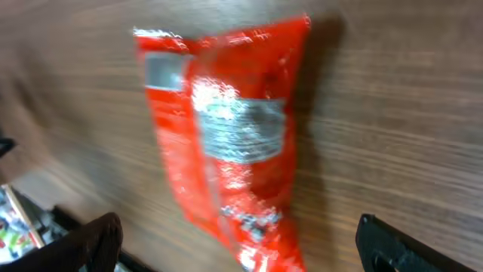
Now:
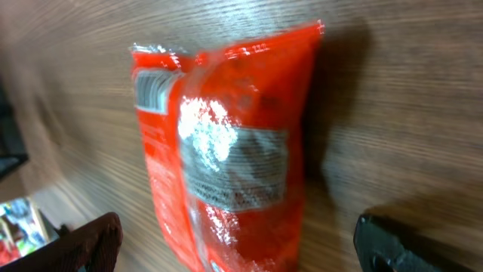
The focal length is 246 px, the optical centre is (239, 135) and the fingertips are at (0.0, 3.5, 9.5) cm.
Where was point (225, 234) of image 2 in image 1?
[238, 181]
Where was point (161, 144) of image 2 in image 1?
[175, 117]
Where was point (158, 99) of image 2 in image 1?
[171, 78]
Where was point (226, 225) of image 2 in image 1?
[239, 173]
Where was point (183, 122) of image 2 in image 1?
[197, 97]
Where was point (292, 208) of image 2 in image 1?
[287, 159]
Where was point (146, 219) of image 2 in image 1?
[150, 189]
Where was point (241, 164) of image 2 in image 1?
[250, 126]
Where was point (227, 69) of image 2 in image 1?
[233, 52]
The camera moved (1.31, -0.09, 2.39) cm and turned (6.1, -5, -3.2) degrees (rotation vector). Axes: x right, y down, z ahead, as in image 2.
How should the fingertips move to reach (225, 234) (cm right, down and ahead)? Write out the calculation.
Same point in image 1: (238, 181)
Lens distortion: small
With the camera's turn undone = (238, 181) rotated by (-6.1, 5, 3.2) degrees = (256, 209)
Shift in x = 256 − 225 = 31 px
Pixels from centre = 256 − 239 = 17 px
Depth = (focal length × move right − pixels from centre × move ahead) ÷ shift = (246 × 1.31 − 17 × 2.39) ÷ 31 = (322.26 − 40.63) ÷ 31 = 281.63 ÷ 31 = 9.1 cm
Right of the camera = (x − centre x) × depth ÷ focal length = (225 − 239) × 9.1 ÷ 246 = -0.5 cm
Down from the camera = (y − centre y) × depth ÷ focal length = (234 − 135) × 9.1 ÷ 246 = 3.7 cm
Offset = (right, down, depth) − fingertips = (-0.5, 3.7, 9.1) − (0.0, 3.5, 9.5) = (-0.5, 0.2, -0.4) cm
Between the fingers? yes
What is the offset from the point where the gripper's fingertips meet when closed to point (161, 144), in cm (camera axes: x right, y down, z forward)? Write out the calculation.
Same point in image 1: (175, 117)
Lens distortion: small
With the camera's turn undone = (175, 117) rotated by (-6.1, 5, 3.2) degrees = (198, 140)
Shift in x = 198 − 161 = 37 px
Pixels from centre = 198 − 239 = -41 px
Depth = (focal length × move right − pixels from centre × move ahead) ÷ shift = (246 × 1.31 − (-41) × 2.39) ÷ 37 = (322.26 − (-97.99)) ÷ 37 = 420.25 ÷ 37 = 11.4 cm
Right of the camera = (x − centre x) × depth ÷ focal length = (161 − 239) × 11.4 ÷ 246 = -3.6 cm
Down from the camera = (y − centre y) × depth ÷ focal length = (144 − 135) × 11.4 ÷ 246 = 0.4 cm
Offset = (right, down, depth) − fingertips = (-3.6, 0.4, 11.4) − (0.0, 3.5, 9.5) = (-3.6, -3.1, 1.9) cm
Between the fingers? no
